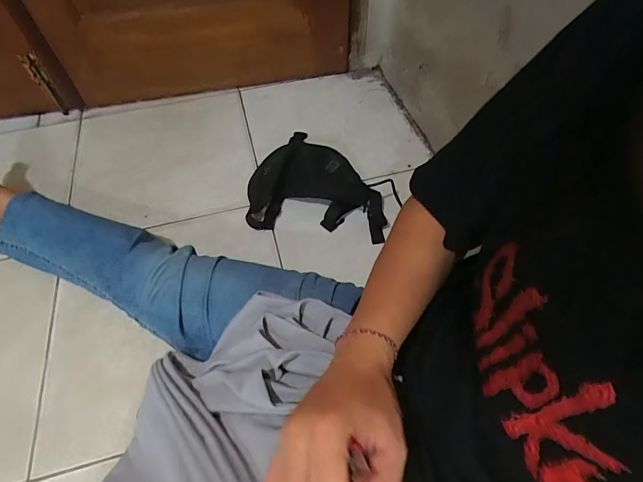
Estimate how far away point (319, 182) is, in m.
0.648
